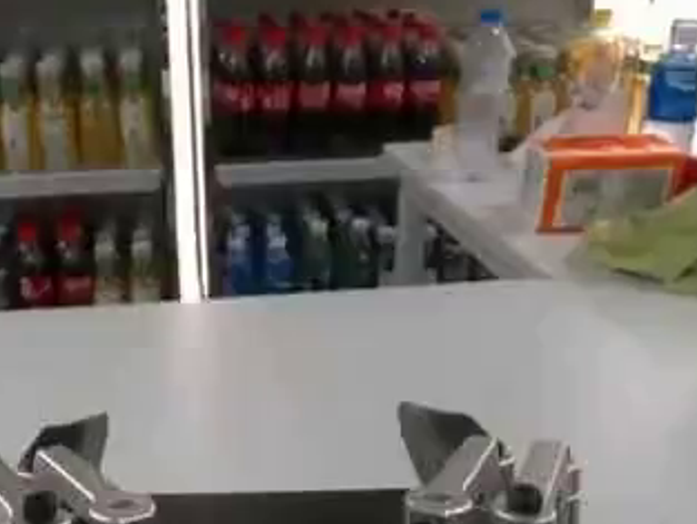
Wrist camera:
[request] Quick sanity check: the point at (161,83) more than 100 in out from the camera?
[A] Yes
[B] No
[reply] [B] No
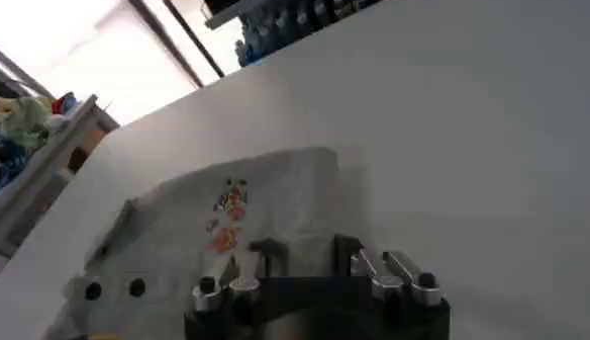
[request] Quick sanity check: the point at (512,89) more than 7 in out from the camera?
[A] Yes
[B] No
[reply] [A] Yes
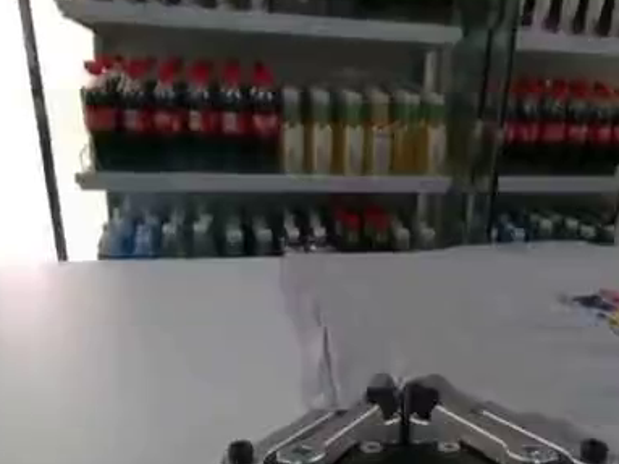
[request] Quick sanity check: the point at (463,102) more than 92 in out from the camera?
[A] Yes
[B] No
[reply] [B] No
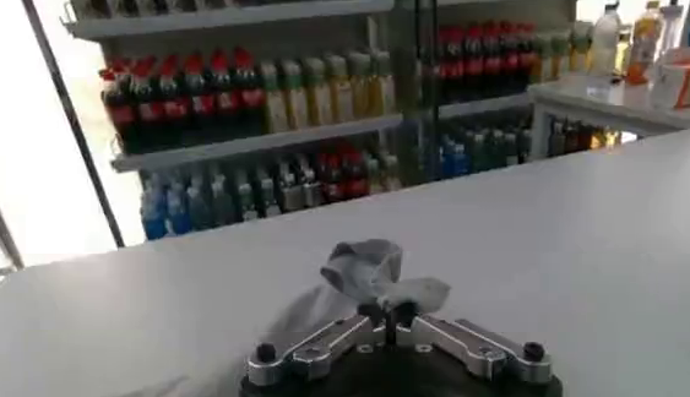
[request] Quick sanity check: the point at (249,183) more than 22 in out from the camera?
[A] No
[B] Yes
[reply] [B] Yes
